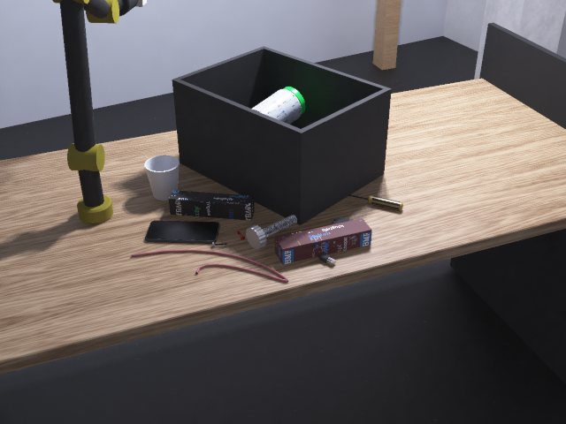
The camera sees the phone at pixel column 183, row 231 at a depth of 1.49 m.
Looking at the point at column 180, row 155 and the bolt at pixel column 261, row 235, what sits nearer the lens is the bolt at pixel column 261, row 235.
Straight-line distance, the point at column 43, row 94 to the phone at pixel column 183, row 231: 2.42 m.
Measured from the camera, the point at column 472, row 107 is 2.02 m away.
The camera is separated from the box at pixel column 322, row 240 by 1.41 m.
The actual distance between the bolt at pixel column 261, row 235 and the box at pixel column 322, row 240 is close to 0.12 m.
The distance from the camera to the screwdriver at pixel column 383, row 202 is 1.57 m.
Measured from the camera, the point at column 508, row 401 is 2.07 m away.
